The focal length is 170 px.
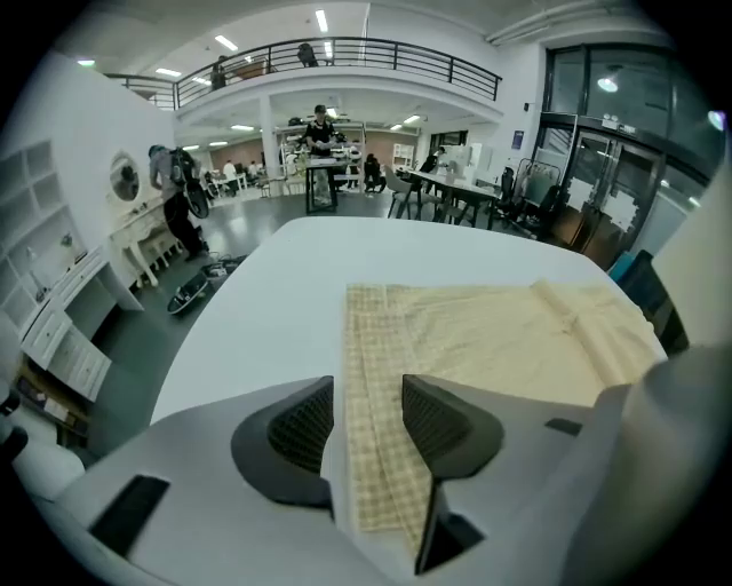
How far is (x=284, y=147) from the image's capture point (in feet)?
10.097

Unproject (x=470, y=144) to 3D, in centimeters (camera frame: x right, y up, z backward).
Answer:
(306.8, 438.6, -378.2)

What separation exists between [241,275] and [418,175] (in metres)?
1.935

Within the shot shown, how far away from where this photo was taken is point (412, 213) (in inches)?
104.68

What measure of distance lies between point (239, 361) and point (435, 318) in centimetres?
18.3

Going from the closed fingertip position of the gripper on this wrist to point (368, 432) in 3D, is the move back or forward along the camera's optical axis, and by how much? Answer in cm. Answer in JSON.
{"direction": "back", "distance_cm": 1.9}

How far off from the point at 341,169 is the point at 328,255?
4.973 m

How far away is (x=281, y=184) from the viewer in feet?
11.636

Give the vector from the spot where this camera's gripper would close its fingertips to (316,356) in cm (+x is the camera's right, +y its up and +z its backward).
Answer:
(-5.0, 0.1, -2.3)

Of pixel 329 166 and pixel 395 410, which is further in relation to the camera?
pixel 329 166

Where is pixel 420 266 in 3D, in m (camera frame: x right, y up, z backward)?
(0.075, 0.037, -0.240)

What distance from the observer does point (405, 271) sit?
0.227 metres

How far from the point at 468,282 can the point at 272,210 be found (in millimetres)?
3570

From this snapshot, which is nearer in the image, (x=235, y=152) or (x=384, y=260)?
(x=384, y=260)

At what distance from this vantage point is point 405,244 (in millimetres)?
292

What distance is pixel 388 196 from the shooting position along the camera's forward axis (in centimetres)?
388.7

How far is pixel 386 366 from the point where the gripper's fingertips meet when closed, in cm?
1.6

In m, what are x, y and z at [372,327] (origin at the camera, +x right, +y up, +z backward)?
(0.004, -0.032, -0.151)

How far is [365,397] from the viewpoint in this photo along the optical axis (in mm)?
107

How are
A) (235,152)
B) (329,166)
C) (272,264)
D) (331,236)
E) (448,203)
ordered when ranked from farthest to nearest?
(235,152) > (329,166) > (448,203) > (331,236) > (272,264)

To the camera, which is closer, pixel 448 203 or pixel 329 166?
pixel 448 203

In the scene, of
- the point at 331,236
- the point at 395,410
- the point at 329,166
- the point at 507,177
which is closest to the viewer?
the point at 395,410

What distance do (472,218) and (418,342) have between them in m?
1.880

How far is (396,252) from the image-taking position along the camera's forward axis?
0.879 ft

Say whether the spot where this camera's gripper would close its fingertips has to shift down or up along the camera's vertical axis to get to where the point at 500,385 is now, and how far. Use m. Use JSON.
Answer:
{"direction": "down", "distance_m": 0.022}

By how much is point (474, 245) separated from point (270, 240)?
39.6 centimetres

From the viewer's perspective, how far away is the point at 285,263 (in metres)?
0.234
